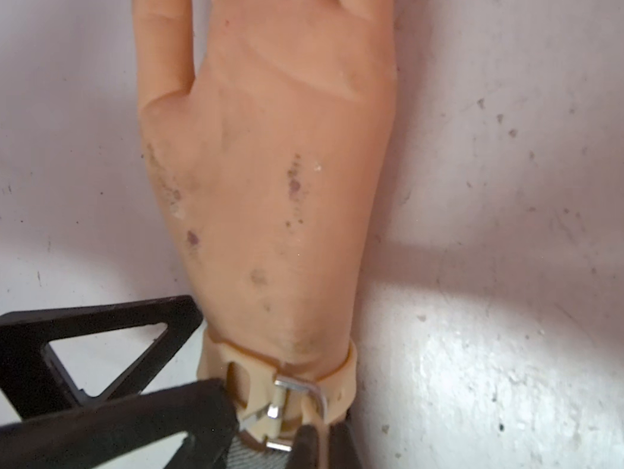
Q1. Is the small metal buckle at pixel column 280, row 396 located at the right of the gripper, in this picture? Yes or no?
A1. no

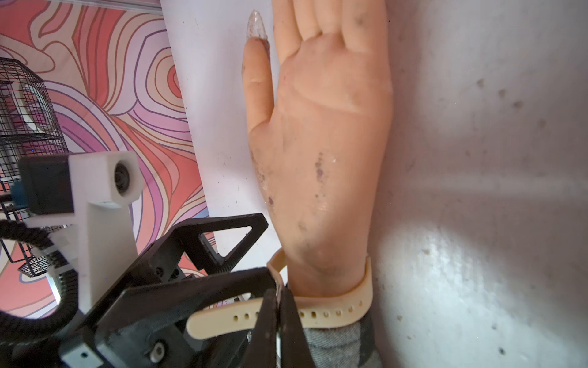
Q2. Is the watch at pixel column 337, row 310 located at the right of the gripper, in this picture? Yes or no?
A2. yes

